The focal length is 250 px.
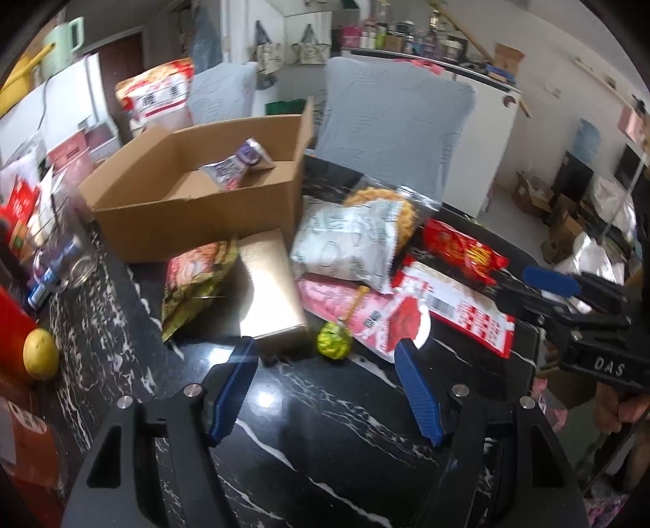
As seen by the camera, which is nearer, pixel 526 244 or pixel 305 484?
pixel 305 484

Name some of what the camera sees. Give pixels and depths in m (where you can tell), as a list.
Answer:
- large red-white bag (159, 98): 0.308 m
- green lollipop (334, 345): 0.169 m
- lemon (40, 353)
- purple-white packet (236, 167): 0.306 m
- open cardboard box (195, 219): 0.199 m

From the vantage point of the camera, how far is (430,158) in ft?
1.818

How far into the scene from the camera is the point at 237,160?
307 mm

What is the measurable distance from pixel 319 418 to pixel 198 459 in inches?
4.89

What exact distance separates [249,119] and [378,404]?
414 mm

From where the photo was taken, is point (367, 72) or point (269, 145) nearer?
point (269, 145)

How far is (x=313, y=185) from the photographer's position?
1.142 ft

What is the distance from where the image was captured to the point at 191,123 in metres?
0.393

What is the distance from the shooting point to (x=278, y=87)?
1761mm

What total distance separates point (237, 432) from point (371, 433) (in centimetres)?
9.4

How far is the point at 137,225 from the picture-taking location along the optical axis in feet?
0.641

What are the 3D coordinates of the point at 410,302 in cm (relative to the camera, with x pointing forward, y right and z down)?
(20.1, 7.3, 2.4)

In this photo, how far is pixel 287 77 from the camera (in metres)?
1.731

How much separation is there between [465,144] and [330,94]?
1.047 m

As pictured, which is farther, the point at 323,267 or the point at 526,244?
the point at 526,244

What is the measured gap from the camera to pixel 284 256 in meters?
0.198

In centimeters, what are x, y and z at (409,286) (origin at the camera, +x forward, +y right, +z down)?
(21.9, 7.8, 1.1)
